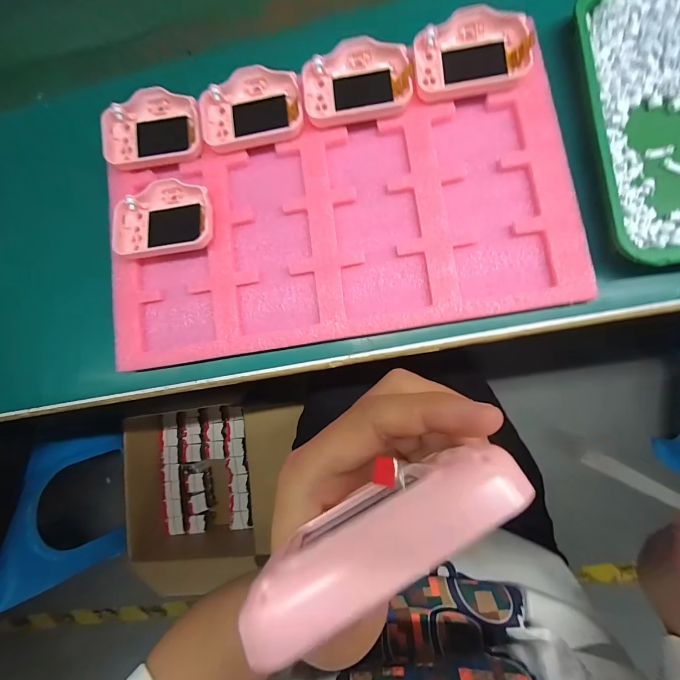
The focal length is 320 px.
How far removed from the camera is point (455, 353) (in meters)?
0.563

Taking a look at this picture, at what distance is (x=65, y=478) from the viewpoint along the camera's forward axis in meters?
0.892

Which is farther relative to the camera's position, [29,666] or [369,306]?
[29,666]

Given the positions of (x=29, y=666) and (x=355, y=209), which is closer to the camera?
(x=355, y=209)

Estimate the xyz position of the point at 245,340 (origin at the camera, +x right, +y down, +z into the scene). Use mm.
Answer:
(-75, 1, 259)

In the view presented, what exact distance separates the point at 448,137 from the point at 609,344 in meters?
1.009

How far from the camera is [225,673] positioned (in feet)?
0.811

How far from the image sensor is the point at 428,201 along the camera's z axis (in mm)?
251

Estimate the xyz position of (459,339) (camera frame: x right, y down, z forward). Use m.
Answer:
(0.092, -0.001, 0.250)

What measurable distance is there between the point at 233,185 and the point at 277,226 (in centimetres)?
5.5

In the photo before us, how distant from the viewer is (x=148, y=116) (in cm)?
28.7

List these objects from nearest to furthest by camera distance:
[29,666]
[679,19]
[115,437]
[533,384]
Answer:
1. [679,19]
2. [115,437]
3. [533,384]
4. [29,666]

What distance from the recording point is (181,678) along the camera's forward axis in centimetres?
24.2

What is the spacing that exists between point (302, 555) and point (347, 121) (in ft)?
0.979

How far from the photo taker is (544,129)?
0.813ft

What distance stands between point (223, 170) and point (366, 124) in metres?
0.126

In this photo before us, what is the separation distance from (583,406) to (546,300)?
1.031m

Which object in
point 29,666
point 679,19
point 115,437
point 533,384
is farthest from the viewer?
point 29,666

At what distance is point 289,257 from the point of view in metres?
0.264

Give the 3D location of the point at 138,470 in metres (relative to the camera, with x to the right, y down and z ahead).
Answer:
(-0.549, 0.357, 0.884)

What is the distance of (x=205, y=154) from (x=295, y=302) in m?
0.153

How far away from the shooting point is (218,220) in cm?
27.1
